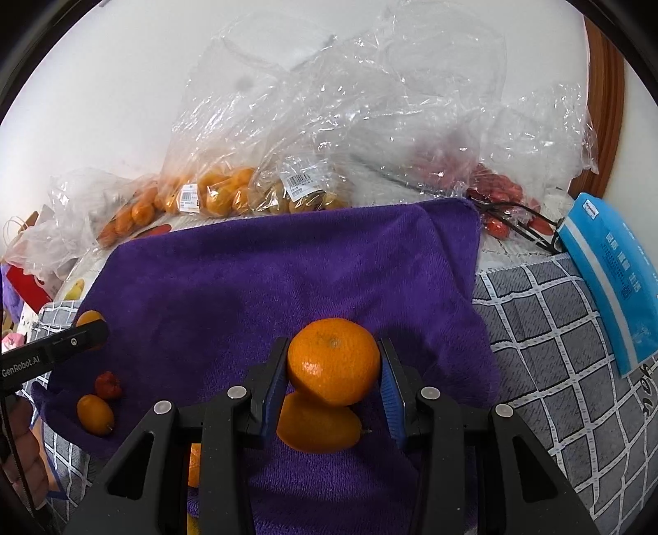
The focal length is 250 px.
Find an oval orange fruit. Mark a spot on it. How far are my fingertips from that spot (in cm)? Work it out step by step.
Where the fingertips would meet: pixel (335, 350), depth ≈ 12.9 cm
Oval orange fruit: pixel (332, 355), depth ≈ 9.4 cm
Forward = object depth - fingertip depth = 9.4 - 12.9 = -3.5 cm
Right of the fingertips ≈ -0.2 cm
Down from the fingertips ≈ -0.8 cm
Distance = sqrt(forward^2 + right^2 + down^2) = sqrt((-3.5)^2 + (-0.2)^2 + (-0.8)^2) = 3.6 cm
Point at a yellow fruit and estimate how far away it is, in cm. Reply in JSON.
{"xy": [309, 426], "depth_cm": 9.7}
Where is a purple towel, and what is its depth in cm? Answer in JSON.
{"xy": [195, 305], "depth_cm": 18.5}
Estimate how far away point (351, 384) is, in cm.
9.1
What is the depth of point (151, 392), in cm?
13.5
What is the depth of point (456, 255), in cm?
18.2
